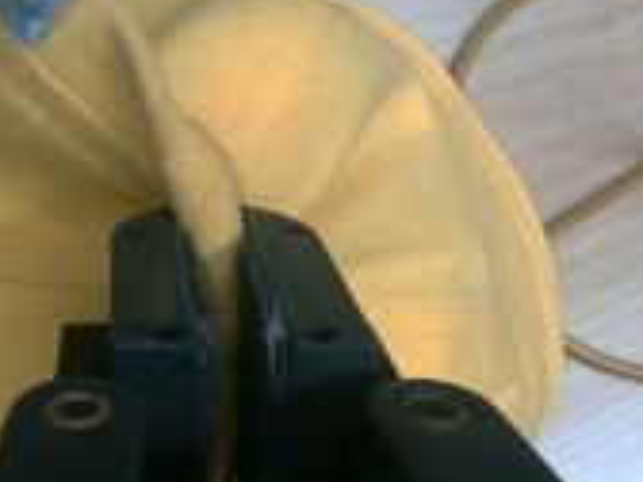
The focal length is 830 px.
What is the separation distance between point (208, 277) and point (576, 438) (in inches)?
9.20

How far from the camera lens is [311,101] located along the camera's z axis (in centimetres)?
14.7

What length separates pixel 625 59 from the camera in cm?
34.4

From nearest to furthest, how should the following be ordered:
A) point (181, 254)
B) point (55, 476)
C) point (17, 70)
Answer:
point (55, 476)
point (181, 254)
point (17, 70)

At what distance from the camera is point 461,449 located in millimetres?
72

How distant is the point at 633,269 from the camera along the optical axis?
0.33 meters

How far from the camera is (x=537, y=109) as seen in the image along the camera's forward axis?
330mm

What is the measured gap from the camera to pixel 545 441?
0.990 ft

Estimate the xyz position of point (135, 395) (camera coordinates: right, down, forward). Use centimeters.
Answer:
(-1.7, 1.4, 7.4)

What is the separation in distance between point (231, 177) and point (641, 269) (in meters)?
0.24

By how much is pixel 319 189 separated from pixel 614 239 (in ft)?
0.69

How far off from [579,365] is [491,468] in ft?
0.83

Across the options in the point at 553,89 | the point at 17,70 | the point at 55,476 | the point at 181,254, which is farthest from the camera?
the point at 553,89

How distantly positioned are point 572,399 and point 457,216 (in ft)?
0.58

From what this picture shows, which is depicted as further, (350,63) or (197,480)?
(350,63)

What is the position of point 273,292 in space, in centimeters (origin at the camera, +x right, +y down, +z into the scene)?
(-0.5, 0.6, 9.0)

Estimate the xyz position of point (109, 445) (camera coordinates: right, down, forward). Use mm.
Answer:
(-18, 17, 67)

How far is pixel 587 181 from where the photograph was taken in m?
0.33

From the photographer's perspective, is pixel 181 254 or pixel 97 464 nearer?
pixel 97 464

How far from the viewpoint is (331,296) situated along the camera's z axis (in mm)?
92

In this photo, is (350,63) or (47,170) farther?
(350,63)

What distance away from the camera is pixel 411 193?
0.15 metres

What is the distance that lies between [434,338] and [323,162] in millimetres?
34
